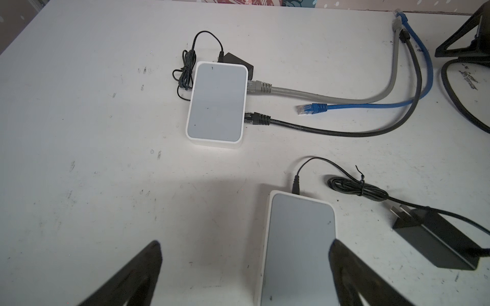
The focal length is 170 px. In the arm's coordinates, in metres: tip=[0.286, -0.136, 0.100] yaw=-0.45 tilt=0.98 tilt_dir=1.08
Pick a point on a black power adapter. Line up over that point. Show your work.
Black power adapter: at (437, 244)
Going straight down, the gripper lands at: (235, 250)
Gap right in the picture: about 0.188 m
Gap up in the picture: about 0.004 m
Picture right, in the arm's axes = (cos(yaw), sin(yaw)) = (cos(-0.45), sin(-0.45)) = (0.900, -0.435)
Picture up, in the arm's axes = (-sin(yaw), cos(yaw)) = (0.435, 0.900)
Move = gap right * picture right + gap up * picture up = 0.188 * (0.900, -0.435) + 0.004 * (0.435, 0.900) = (0.171, -0.078) m
New position = tip + move = (0.286, -0.136) + (0.171, -0.078) = (0.457, -0.214) m
Distance to move = sqrt(0.171^2 + (-0.078)^2) = 0.188 m
Already lined up (within 0.02 m)? 0.188 >= 0.02, so no
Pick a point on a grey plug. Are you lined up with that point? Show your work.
Grey plug: at (258, 87)
Going straight down, the gripper lands at: (235, 250)
Gap right in the picture: about 0.025 m
Gap up in the picture: about 0.180 m
Picture right, in the arm's axes = (cos(yaw), sin(yaw)) = (cos(-0.45), sin(-0.45)) = (0.900, -0.435)
Picture up, in the arm's axes = (-sin(yaw), cos(yaw)) = (0.435, 0.900)
Move = gap right * picture right + gap up * picture up = 0.025 * (0.900, -0.435) + 0.180 * (0.435, 0.900) = (0.101, 0.151) m
New position = tip + move = (0.286, -0.136) + (0.101, 0.151) = (0.387, 0.015) m
Distance to move = sqrt(0.101^2 + 0.151^2) = 0.182 m
Lined up (within 0.02 m)? 0.182 >= 0.02, so no
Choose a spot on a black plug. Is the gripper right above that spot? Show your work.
Black plug: at (258, 119)
Going straight down, the gripper lands at: (235, 250)
Gap right in the picture: about 0.026 m
Gap up in the picture: about 0.138 m
Picture right, in the arm's axes = (cos(yaw), sin(yaw)) = (cos(-0.45), sin(-0.45)) = (0.900, -0.435)
Picture up, in the arm's axes = (-sin(yaw), cos(yaw)) = (0.435, 0.900)
Move = gap right * picture right + gap up * picture up = 0.026 * (0.900, -0.435) + 0.138 * (0.435, 0.900) = (0.083, 0.113) m
New position = tip + move = (0.286, -0.136) + (0.083, 0.113) = (0.369, -0.023) m
Distance to move = sqrt(0.083^2 + 0.113^2) = 0.140 m
Lined up (within 0.02 m)? 0.140 >= 0.02, so no
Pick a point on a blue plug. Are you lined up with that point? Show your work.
Blue plug: at (308, 109)
Going straight down, the gripper lands at: (235, 250)
Gap right in the picture: about 0.103 m
Gap up in the picture: about 0.171 m
Picture right, in the arm's axes = (cos(yaw), sin(yaw)) = (cos(-0.45), sin(-0.45)) = (0.900, -0.435)
Picture up, in the arm's axes = (-sin(yaw), cos(yaw)) = (0.435, 0.900)
Move = gap right * picture right + gap up * picture up = 0.103 * (0.900, -0.435) + 0.171 * (0.435, 0.900) = (0.167, 0.109) m
New position = tip + move = (0.286, -0.136) + (0.167, 0.109) = (0.453, -0.027) m
Distance to move = sqrt(0.167^2 + 0.109^2) = 0.199 m
Lined up (within 0.02 m)? 0.199 >= 0.02, so no
